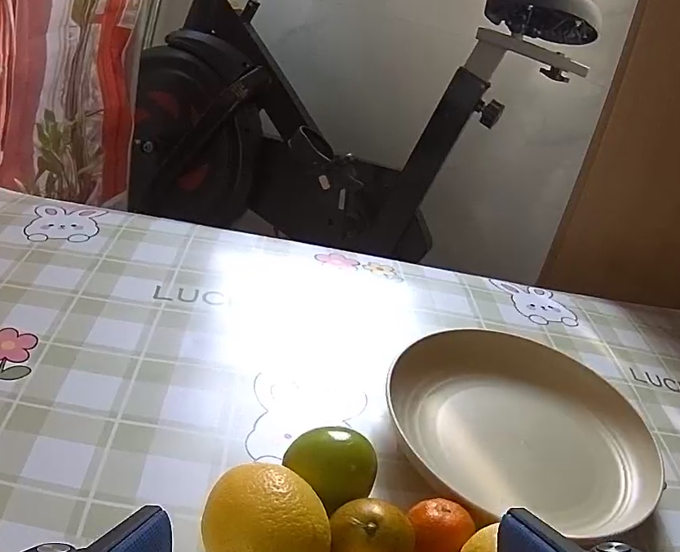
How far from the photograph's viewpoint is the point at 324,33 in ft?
4.620

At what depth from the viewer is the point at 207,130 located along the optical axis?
1.238 m

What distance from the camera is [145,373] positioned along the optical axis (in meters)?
0.365

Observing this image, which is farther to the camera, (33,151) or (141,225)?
(33,151)

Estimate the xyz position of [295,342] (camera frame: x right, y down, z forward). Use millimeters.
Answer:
(-31, 47, 429)

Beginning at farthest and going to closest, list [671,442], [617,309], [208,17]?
[208,17]
[617,309]
[671,442]

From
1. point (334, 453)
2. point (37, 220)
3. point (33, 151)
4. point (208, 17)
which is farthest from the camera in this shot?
point (208, 17)

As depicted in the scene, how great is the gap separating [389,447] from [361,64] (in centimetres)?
121.9

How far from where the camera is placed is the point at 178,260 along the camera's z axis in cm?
49.9

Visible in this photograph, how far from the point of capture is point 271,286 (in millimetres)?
492

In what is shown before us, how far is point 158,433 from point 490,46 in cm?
90.4

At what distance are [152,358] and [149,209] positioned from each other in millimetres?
1061

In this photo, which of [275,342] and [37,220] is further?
[37,220]

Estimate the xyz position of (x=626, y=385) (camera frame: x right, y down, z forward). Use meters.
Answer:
(0.245, 0.086, 0.474)

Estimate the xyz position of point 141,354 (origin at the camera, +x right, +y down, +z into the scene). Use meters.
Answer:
(-0.129, 0.049, 0.381)

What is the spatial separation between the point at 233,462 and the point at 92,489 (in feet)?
0.258

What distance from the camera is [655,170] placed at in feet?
2.145

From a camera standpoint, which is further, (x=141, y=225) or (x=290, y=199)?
(x=290, y=199)

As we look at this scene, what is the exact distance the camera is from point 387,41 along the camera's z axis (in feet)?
4.465

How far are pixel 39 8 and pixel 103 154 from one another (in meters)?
0.444

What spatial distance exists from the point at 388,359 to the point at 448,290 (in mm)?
142

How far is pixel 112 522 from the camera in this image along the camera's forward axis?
263mm

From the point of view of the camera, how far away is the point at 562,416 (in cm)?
41.2
